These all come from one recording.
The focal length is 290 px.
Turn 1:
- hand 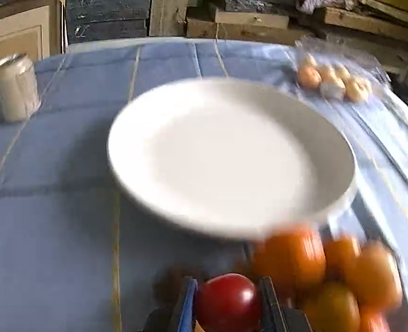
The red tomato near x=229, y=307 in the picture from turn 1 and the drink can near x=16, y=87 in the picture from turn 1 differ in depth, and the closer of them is the red tomato.
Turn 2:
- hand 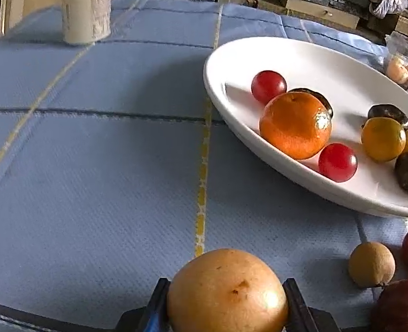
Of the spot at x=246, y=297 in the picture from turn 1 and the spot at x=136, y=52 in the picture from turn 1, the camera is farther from the spot at x=136, y=52 in the picture from turn 1.
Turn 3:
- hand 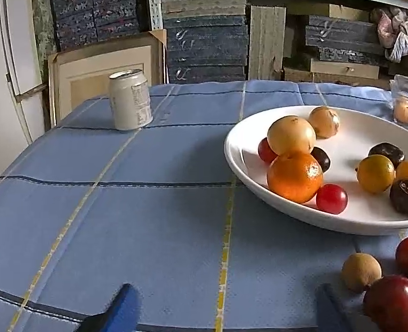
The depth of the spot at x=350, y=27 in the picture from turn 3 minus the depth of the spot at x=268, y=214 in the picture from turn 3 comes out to 88.5cm.
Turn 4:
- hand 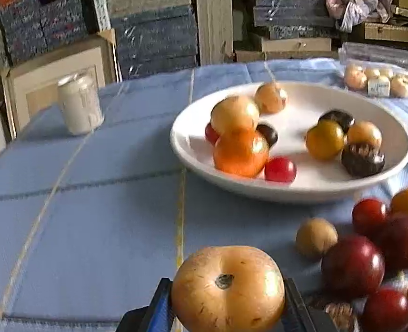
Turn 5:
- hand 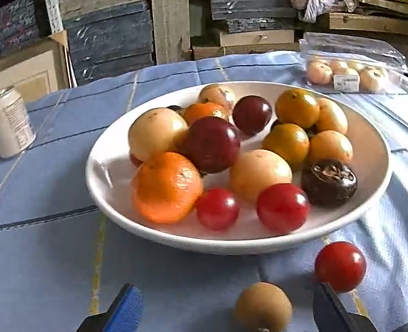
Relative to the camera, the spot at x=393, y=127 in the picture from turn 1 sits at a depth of 42.0cm.
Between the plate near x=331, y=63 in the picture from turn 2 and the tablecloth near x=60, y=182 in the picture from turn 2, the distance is 31.4cm.
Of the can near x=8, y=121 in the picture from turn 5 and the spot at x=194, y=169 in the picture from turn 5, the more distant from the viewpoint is the can near x=8, y=121 in the picture from turn 5.
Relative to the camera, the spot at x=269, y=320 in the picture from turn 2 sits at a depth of 8.6cm.
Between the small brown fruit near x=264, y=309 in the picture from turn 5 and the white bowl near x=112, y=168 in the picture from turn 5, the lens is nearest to the small brown fruit.
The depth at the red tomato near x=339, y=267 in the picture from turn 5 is 13.6cm.
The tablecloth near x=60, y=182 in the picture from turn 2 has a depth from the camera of 17.4cm.
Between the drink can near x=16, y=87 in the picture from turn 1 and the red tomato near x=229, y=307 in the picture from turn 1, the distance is 39.3cm.
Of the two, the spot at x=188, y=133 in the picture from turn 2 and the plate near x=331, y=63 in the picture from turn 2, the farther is the plate near x=331, y=63 in the picture from turn 2.
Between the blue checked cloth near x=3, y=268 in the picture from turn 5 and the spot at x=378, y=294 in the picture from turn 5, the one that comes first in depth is the spot at x=378, y=294 in the picture from turn 5.
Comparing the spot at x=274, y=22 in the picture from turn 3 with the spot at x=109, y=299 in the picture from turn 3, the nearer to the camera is the spot at x=109, y=299 in the picture from turn 3.
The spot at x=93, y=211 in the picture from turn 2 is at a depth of 16.2cm.
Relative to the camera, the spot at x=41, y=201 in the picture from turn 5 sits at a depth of 25.4cm.
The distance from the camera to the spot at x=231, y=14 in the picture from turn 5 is 117.5cm.
